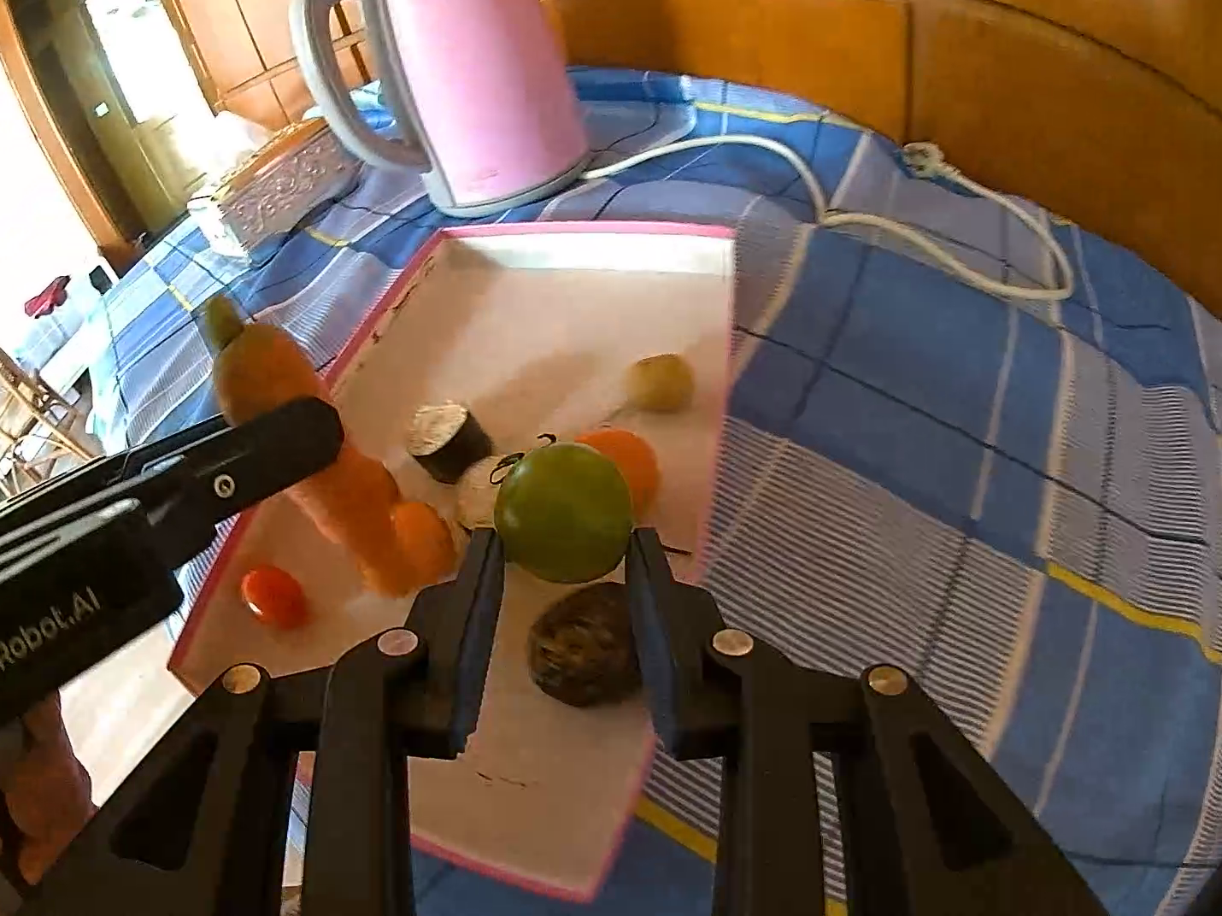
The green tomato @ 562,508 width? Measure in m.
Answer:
0.031 metres
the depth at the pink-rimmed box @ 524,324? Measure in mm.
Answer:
286 millimetres
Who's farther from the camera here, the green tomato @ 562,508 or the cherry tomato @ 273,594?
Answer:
the cherry tomato
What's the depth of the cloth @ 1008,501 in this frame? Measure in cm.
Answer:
16.6 centimetres
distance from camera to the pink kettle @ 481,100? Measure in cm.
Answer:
32.1 centimetres
